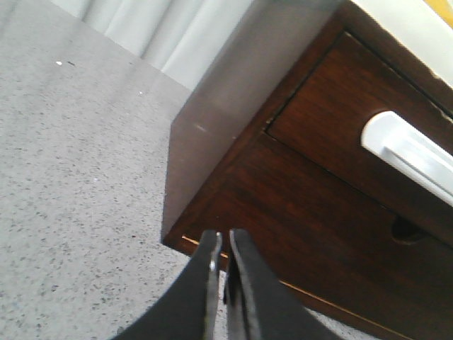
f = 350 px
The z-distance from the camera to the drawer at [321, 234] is 10.9 inches.
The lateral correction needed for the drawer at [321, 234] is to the right.
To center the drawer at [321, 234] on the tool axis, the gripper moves 3.0 inches right and 3.3 inches down.
